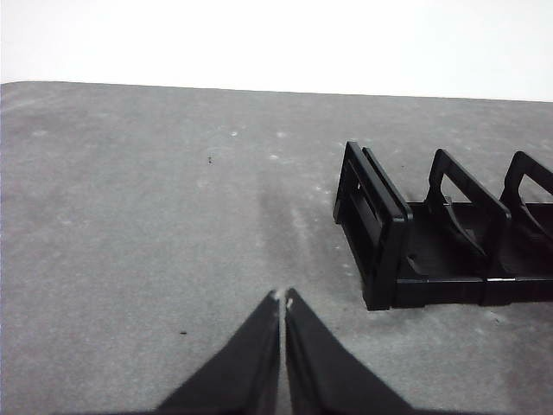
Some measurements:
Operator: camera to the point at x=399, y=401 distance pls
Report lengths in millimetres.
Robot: About 69 mm from the camera.
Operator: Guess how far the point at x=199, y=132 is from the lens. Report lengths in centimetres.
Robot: Estimated at 53.1 cm.
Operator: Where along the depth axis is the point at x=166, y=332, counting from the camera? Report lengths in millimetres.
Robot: 253 mm, roughly.
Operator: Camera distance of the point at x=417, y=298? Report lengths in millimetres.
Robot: 284 mm or so.
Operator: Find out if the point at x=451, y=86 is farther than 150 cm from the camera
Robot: no
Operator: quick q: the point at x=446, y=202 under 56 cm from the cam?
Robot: yes
